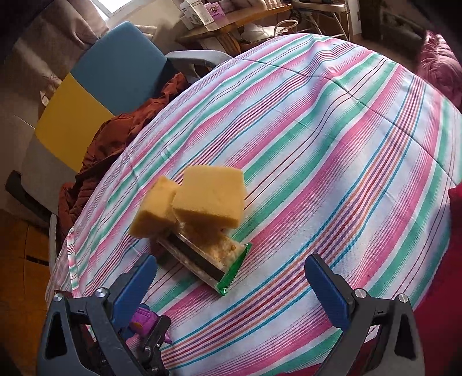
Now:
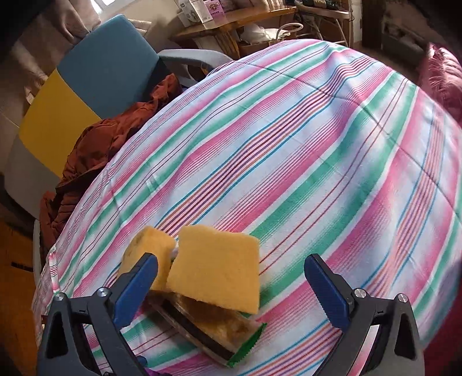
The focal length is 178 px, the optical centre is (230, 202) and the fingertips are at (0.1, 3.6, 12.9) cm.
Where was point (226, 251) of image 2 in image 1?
[216, 179]
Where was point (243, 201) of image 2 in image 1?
[234, 155]
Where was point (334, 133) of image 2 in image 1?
[308, 102]
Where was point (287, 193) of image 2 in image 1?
[268, 146]
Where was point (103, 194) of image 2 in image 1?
[122, 170]
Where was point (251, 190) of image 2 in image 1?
[241, 147]
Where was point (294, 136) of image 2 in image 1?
[275, 108]
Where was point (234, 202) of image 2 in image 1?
[228, 156]
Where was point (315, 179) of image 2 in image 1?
[291, 134]
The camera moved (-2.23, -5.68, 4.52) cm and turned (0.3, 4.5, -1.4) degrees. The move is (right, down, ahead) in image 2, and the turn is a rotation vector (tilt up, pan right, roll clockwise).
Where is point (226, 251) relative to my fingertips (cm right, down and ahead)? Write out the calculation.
Match in image 1: (216, 179)
Lens distortion: small
Without the rotation = (216, 179) rotated by (-0.3, -4.5, 1.4) degrees = (202, 179)
Shift in y = 179 - 251 = -72 px
Pixels from centre = 179 - 202 = -23 px
Depth = (focal length * move down - pixels from centre * move ahead) / shift = (178 * (-5.68) - (-23) * 4.52) / (-72) = (-1011.04 - (-103.96)) / (-72) = -907.08 / (-72) = 12.6 cm
Right of the camera = (x - centre x) * depth / focal length = (226 - 230) * 12.6 / 178 = -0.3 cm
Down from the camera = (y - centre y) * depth / focal length = (251 - 202) * 12.6 / 178 = 3.5 cm
Offset = (right, down, depth) - fingertips = (-0.3, 3.5, 12.6) - (0.1, 3.6, 12.9) = (-0.4, -0.1, -0.3) cm
If I closed now, would that point be between the fingertips? yes
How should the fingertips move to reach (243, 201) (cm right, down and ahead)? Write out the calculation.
Match in image 1: (234, 155)
Lens distortion: small
Without the rotation = (234, 155) rotated by (-0.3, -4.5, 1.4) degrees = (221, 156)
Shift in y = 156 - 201 = -45 px
Pixels from centre = 156 - 202 = -46 px
Depth = (focal length * move down - pixels from centre * move ahead) / shift = (178 * (-5.68) - (-46) * 4.52) / (-45) = (-1011.04 - (-207.92)) / (-45) = -803.12 / (-45) = 17.8 cm
Right of the camera = (x - centre x) * depth / focal length = (243 - 230) * 17.8 / 178 = 1.3 cm
Down from the camera = (y - centre y) * depth / focal length = (201 - 202) * 17.8 / 178 = -0.1 cm
Offset = (right, down, depth) - fingertips = (1.3, -0.1, 17.8) - (0.1, 3.6, 12.9) = (1.2, -3.7, 4.9) cm
If I closed now, would that point be between the fingertips? no
